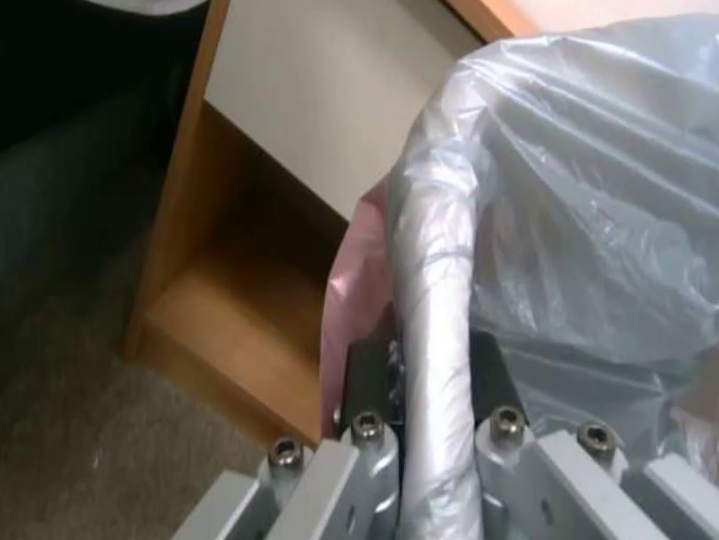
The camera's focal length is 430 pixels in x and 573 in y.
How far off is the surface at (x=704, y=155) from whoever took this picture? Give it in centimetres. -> Approximately 14.1 cm.
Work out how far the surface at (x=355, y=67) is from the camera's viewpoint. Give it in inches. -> The surface at (x=355, y=67) sits about 12.8 in away.
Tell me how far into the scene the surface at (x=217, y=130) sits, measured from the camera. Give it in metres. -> Close to 0.430 m.
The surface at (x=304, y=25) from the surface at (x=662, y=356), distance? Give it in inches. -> Approximately 10.8 in.
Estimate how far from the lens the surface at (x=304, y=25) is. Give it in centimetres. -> The surface at (x=304, y=25) sits about 32.1 cm away.
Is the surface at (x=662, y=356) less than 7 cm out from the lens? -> no
